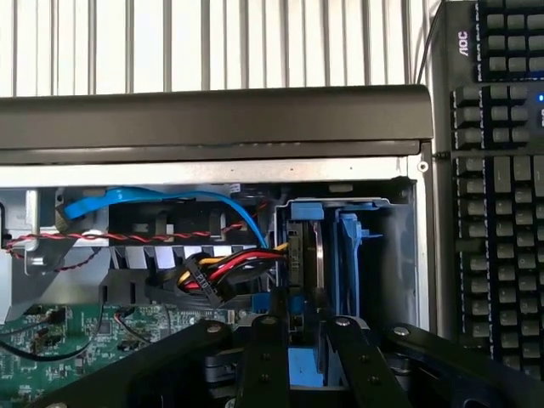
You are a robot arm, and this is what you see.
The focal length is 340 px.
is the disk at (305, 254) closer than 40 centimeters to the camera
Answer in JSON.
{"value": true}
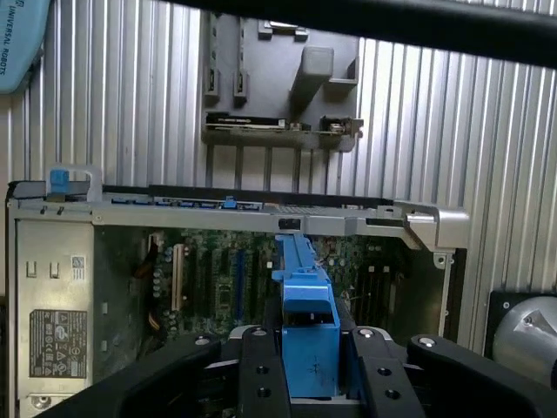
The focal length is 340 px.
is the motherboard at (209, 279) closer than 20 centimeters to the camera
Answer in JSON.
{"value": false}
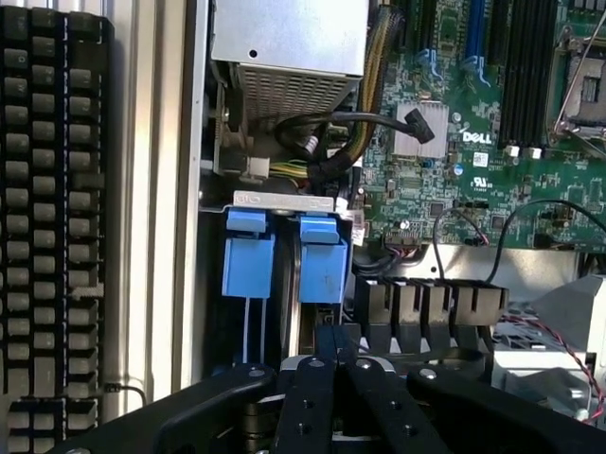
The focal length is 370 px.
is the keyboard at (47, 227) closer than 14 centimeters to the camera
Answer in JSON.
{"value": false}
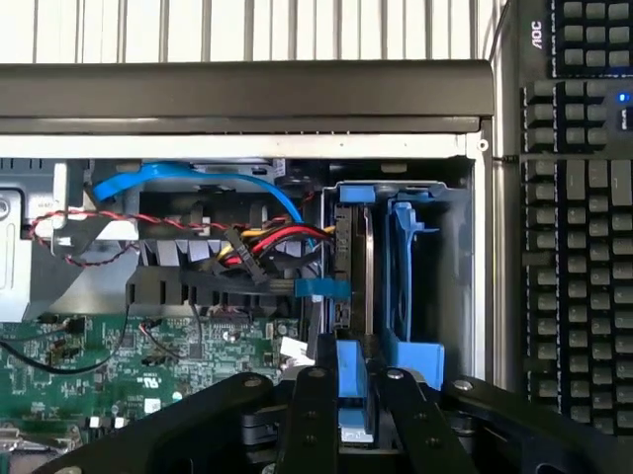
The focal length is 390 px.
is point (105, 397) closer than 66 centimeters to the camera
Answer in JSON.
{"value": true}
